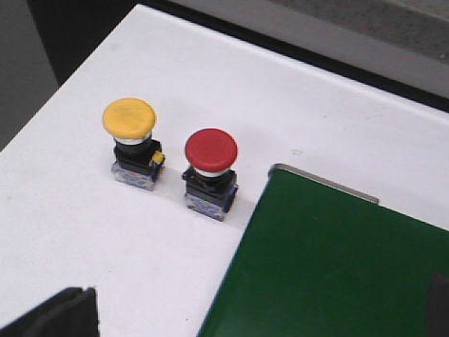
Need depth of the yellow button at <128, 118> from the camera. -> about 33.8 cm
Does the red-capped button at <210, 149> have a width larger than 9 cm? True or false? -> false
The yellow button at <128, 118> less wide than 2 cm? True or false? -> false
